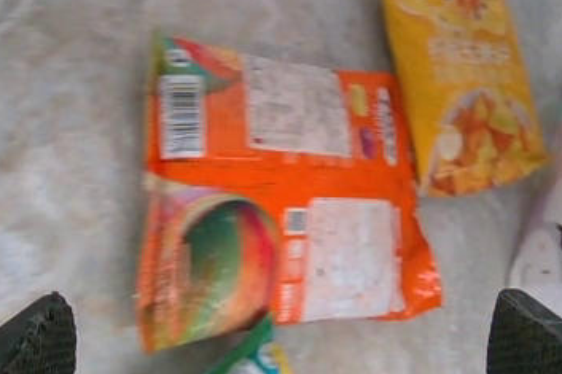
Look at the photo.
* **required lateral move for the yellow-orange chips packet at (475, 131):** Right.
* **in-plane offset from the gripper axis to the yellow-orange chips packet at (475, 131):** Right: 12.0 centimeters; down: 11.3 centimeters.
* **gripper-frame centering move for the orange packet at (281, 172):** Right: 0.1 centimeters; down: 8.1 centimeters.
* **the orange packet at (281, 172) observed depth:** 28.1 centimeters.
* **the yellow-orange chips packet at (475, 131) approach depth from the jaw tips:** 26.2 centimeters.
